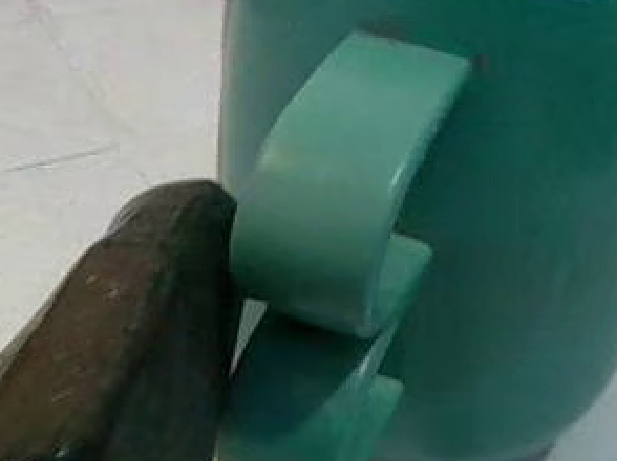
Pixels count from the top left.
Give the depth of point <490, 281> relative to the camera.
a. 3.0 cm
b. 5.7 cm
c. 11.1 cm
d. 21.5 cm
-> c
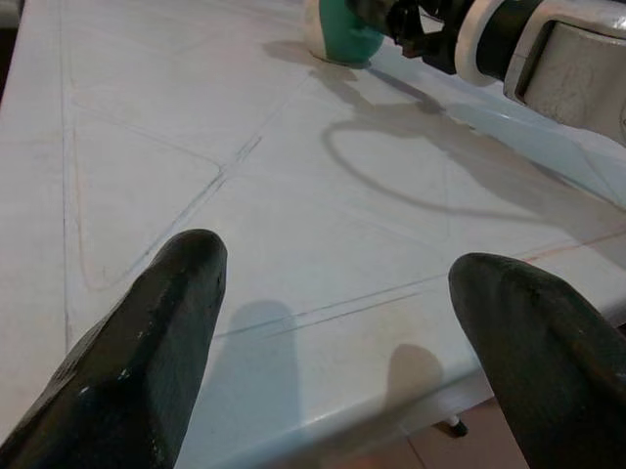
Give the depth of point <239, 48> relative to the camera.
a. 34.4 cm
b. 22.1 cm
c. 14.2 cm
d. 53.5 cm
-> a
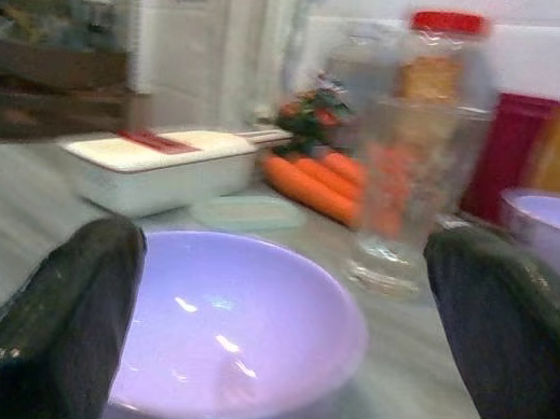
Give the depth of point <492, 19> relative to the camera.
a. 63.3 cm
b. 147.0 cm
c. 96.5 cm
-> a
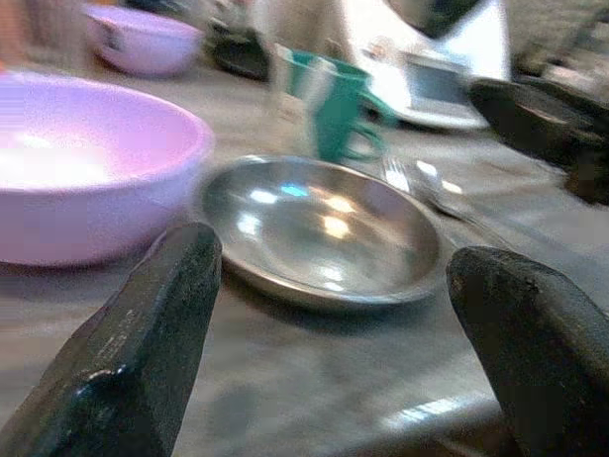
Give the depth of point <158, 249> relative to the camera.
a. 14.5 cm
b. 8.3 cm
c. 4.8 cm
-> b
